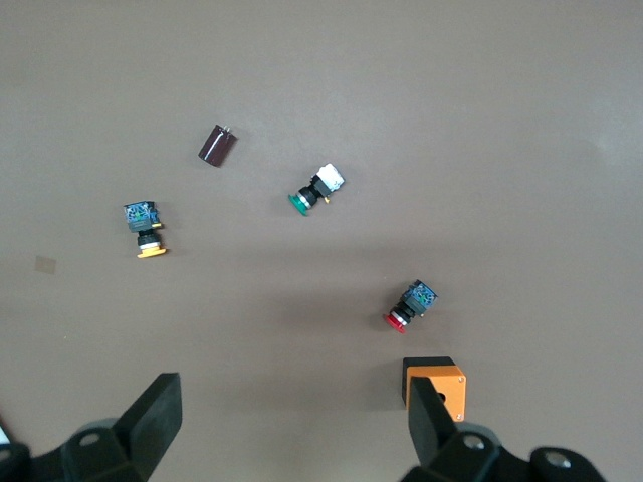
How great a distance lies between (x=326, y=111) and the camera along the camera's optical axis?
55.0cm

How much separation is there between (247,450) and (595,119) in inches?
28.80

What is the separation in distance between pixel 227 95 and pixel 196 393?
45.5cm

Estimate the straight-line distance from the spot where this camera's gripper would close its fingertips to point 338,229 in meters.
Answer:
0.420

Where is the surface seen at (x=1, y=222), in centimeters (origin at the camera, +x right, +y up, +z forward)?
(-47.8, 3.0, 57.1)

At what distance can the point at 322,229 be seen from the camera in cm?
57.5

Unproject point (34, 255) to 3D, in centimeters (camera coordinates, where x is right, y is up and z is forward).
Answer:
(-43.5, -2.0, 57.9)

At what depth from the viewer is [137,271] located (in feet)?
1.914

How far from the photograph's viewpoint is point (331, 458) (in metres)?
0.630

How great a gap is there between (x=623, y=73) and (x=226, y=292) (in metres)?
0.654

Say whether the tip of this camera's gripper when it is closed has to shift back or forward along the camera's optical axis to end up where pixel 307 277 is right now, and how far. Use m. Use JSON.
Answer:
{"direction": "forward", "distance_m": 0.422}

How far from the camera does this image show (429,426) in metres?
0.119

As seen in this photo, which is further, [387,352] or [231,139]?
[387,352]

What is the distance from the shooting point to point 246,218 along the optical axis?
0.572 metres

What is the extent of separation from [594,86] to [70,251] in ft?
2.625

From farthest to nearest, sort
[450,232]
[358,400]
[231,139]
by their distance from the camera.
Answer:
[358,400], [450,232], [231,139]

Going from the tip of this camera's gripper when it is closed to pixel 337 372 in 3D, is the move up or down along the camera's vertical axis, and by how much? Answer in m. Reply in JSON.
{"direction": "down", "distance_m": 0.143}

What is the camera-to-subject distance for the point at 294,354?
604 mm

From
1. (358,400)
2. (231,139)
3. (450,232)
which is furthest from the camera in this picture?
(358,400)

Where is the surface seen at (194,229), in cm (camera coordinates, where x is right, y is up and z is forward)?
(-19.2, 1.9, 57.4)

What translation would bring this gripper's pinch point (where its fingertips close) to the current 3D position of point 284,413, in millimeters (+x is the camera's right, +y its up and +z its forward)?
(-52, -213, 454)

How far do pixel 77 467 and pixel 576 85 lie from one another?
67.7cm

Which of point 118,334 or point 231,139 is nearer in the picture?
point 231,139

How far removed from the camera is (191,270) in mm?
584

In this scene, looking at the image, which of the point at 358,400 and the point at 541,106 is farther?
the point at 358,400

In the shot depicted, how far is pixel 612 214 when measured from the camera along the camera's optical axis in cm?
57.4

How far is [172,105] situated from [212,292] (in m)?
0.277
